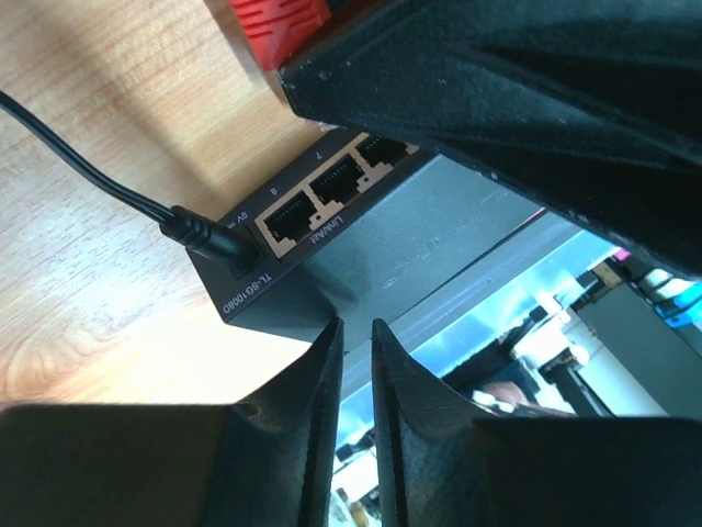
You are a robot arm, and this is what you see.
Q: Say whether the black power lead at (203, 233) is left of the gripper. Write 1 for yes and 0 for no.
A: 1
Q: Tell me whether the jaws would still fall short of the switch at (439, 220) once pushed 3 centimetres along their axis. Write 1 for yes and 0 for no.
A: 0
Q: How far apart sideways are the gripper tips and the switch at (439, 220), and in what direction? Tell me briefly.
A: Approximately 2.5 centimetres right.
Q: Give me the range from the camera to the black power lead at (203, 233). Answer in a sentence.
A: It's 8.7 centimetres away.
